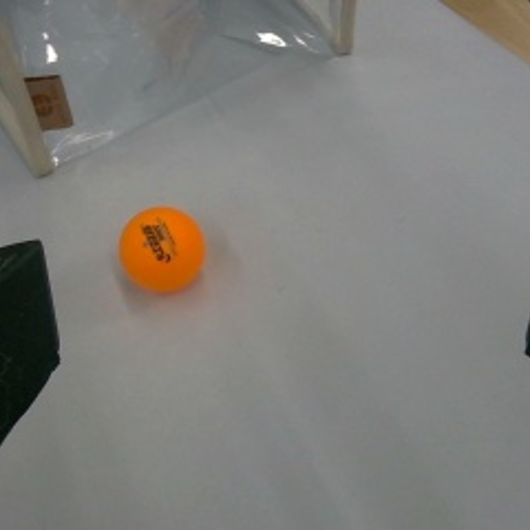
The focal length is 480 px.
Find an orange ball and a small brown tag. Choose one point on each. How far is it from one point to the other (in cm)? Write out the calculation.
Orange ball: at (162, 244), depth ≈ 20.9 cm
Small brown tag: at (45, 87), depth ≈ 23.9 cm
Difference in the image plane ≈ 10.3 cm
Depth difference = 23.9 − 20.9 = 3.0 cm
Total distance = √(difference in the image plane² + depth difference²) = √(10.3² + 3.0²) = 10.7 cm
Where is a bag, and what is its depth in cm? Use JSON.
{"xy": [87, 65], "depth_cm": 32.7}
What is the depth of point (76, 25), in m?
0.356
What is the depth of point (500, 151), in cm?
29.1
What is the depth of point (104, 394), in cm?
20.9
